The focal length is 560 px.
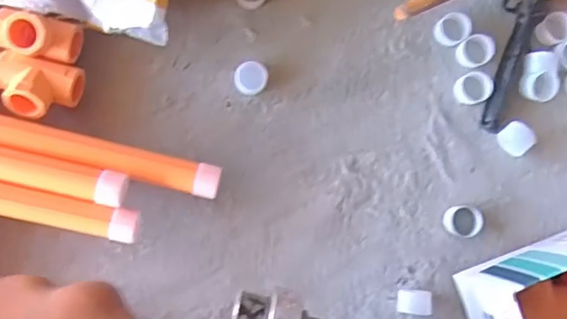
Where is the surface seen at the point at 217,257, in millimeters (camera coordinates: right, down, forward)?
(-58, 86, 493)

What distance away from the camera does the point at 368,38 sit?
1.690ft

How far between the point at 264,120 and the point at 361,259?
0.152 metres

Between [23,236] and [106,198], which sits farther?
[23,236]

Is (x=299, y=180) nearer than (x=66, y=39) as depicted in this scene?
No

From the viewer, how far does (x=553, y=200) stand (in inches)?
20.56

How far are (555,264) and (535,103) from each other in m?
0.168

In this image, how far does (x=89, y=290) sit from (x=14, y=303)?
0.021m

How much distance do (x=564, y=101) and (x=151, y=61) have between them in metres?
0.381

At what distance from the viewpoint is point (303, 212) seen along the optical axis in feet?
1.653

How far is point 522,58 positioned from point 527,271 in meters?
0.195

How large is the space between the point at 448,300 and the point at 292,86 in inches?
9.38

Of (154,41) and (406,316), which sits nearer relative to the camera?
(154,41)

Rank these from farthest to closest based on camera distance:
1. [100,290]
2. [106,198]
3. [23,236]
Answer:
1. [23,236]
2. [106,198]
3. [100,290]

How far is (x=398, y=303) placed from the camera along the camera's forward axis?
494mm

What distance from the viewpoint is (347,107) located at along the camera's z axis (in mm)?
509

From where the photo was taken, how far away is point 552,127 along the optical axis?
0.523 meters

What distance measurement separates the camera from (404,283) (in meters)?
0.505

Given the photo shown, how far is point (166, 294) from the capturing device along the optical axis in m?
0.490

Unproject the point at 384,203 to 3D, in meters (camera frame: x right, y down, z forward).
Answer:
(0.091, 0.040, 0.508)

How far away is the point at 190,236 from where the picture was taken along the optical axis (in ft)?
1.615

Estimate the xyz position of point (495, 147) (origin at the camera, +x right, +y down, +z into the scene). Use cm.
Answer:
(19.4, -1.1, 51.7)

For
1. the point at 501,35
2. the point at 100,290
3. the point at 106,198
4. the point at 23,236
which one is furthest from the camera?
the point at 501,35
